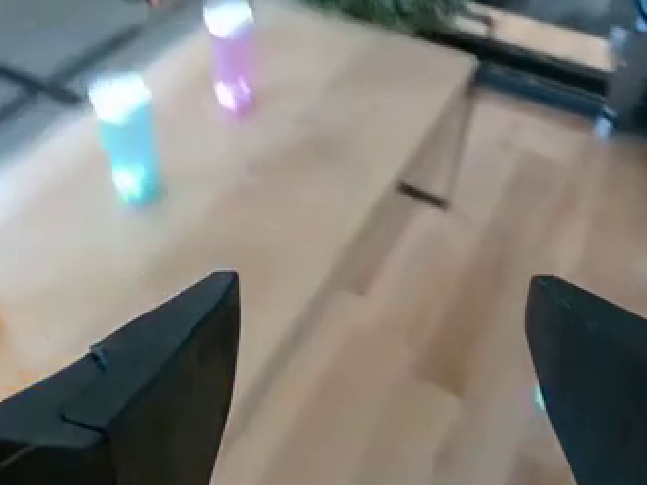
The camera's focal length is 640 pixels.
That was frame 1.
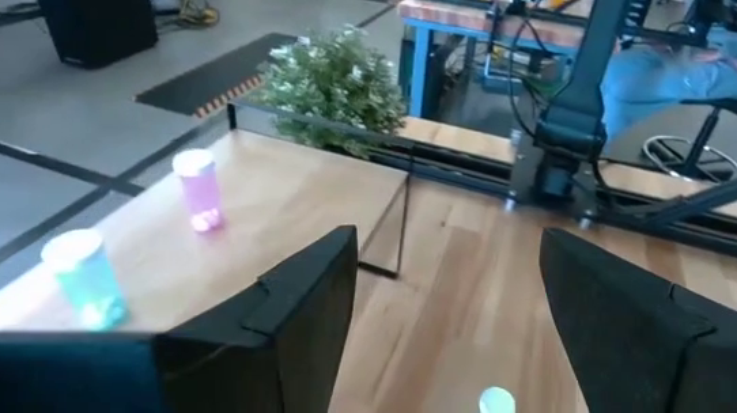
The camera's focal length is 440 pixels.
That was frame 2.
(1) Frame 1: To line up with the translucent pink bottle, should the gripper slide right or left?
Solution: left
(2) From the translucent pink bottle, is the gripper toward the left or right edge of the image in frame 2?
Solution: right
